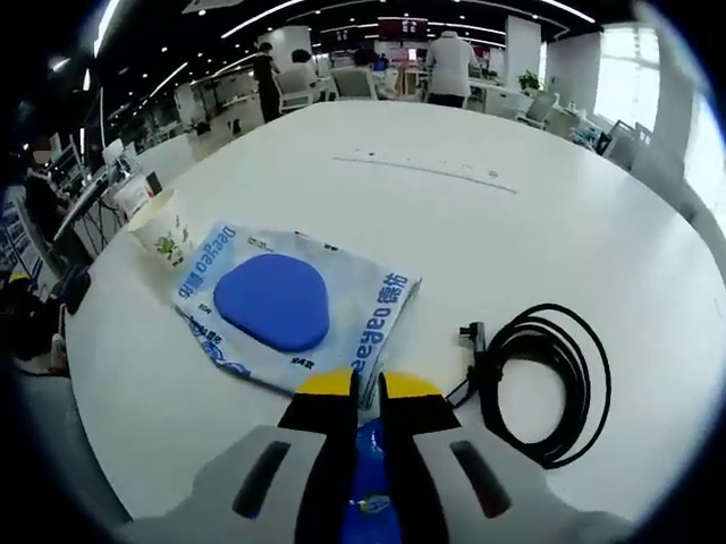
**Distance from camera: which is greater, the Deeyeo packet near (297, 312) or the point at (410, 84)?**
the point at (410, 84)

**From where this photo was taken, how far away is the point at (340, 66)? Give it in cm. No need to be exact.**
I'd estimate 257 cm.

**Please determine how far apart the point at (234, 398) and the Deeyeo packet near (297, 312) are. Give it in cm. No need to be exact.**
Around 8 cm.

